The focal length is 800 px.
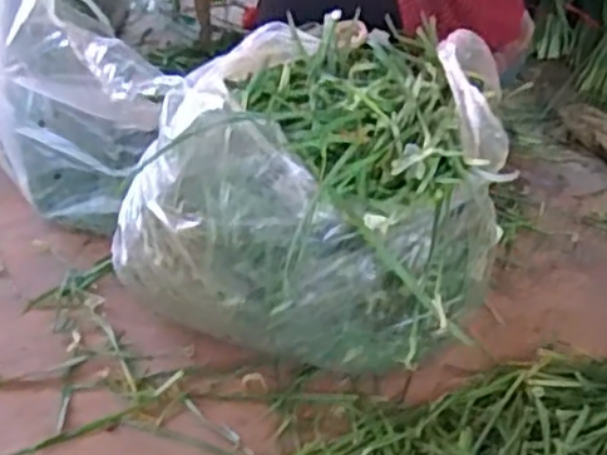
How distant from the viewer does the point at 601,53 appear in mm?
1879

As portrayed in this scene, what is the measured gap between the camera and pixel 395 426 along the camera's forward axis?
105.7 cm

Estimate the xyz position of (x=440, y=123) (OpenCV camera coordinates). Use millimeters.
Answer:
(164, -122, 964)

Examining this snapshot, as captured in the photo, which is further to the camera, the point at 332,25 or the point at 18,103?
the point at 18,103

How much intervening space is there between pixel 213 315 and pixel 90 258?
0.40 meters

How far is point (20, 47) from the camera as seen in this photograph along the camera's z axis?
137.7cm

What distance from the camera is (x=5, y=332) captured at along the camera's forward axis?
1.23 m

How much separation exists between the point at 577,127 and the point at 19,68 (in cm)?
108.6

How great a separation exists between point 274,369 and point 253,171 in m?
0.31

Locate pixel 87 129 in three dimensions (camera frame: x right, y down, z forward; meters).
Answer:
(-0.380, -0.168, 1.463)

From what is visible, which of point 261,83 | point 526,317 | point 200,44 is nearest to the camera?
point 261,83

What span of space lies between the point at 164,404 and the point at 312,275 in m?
0.30

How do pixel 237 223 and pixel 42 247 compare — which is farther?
pixel 42 247

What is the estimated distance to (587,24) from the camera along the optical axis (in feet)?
6.54

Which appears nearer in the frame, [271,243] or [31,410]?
[271,243]

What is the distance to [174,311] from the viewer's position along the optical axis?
1.13m

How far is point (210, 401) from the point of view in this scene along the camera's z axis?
111.5 centimetres

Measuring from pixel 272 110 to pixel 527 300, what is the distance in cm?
61.2

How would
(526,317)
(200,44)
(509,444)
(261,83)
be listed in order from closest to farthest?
(509,444) → (261,83) → (526,317) → (200,44)

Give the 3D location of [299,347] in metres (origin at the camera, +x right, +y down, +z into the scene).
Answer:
(-0.006, 0.163, 1.069)

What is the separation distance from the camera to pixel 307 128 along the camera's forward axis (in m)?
0.96

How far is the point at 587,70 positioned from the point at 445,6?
0.66 meters

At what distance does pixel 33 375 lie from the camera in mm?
1154
